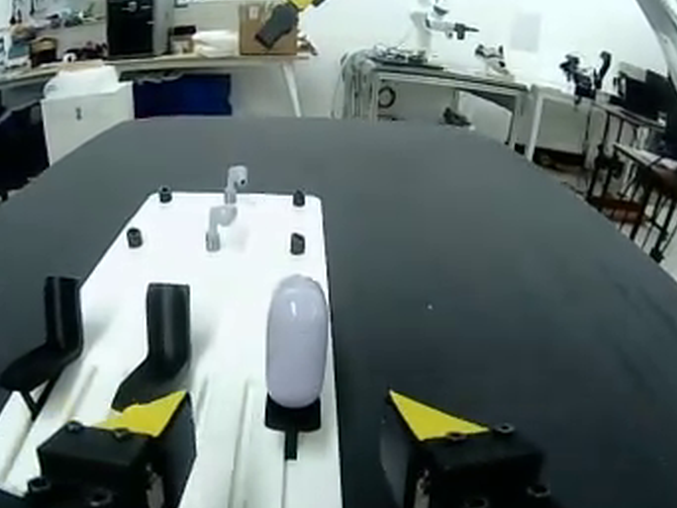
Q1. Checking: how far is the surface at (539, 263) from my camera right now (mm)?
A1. 328 millimetres

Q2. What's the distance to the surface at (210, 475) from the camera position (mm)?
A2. 143 millimetres

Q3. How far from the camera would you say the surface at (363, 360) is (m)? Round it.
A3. 0.22 metres

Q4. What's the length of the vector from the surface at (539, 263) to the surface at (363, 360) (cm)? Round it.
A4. 20 centimetres

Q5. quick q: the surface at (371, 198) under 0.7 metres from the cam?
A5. yes

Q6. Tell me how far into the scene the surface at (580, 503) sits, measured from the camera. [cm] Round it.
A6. 14 centimetres

